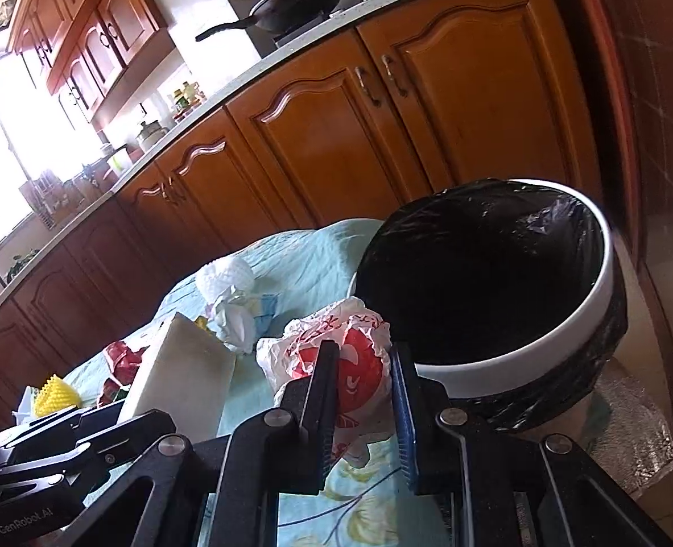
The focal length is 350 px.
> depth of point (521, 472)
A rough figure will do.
Around 0.06 m.
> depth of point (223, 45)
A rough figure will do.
Around 1.05 m.
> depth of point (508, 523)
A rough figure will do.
Around 0.05 m.
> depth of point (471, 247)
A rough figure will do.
Around 0.31 m.
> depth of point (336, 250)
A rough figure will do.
Around 0.40 m.
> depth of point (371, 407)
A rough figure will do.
Around 0.12 m.
